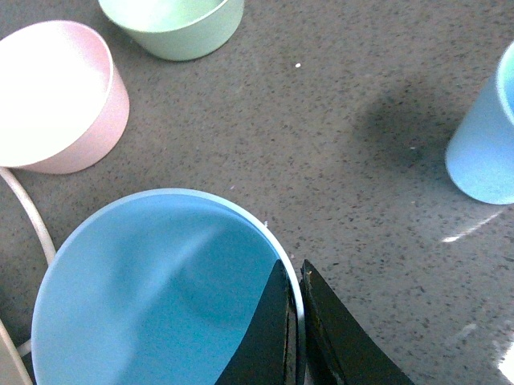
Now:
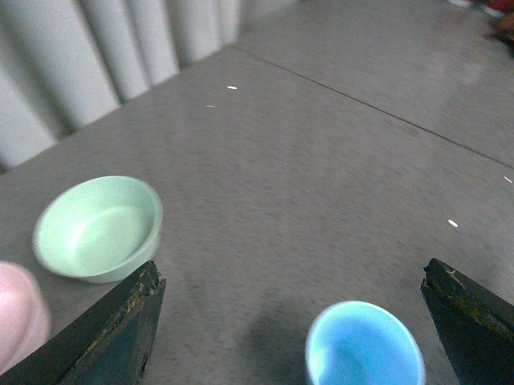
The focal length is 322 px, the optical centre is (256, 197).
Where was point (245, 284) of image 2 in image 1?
[358, 59]
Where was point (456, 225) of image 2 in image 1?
out of view
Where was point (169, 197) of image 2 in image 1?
out of view
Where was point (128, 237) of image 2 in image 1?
[205, 8]
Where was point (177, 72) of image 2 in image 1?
out of view
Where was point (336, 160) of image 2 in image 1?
out of view
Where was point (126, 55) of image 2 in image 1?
out of view
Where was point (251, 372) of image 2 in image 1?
[369, 155]
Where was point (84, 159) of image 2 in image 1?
out of view
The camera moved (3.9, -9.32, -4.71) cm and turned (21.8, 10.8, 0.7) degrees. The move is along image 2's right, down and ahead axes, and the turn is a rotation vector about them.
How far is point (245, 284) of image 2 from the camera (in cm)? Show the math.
Same point in image 1: (358, 59)
Lens distortion: small
Corrected for the turn = (358, 59) rotated by (-21.8, -10.8, -0.7) degrees = (288, 191)
Disparity in y = 191 - 284 = -93 px
Pixels from centre = 191 - 197 = -6 px
Depth = (focal length · move down - pixels from centre · move ahead) / disparity = (322 · (-9.32) - (-6) · (-4.71)) / (-93) = (-3001.04 - 28.26) / (-93) = -3029.3 / (-93) = 32.6 cm
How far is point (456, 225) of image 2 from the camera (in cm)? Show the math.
Same point in image 1: out of view, so can't triangulate
Estimated depth ≈ 36.9 cm
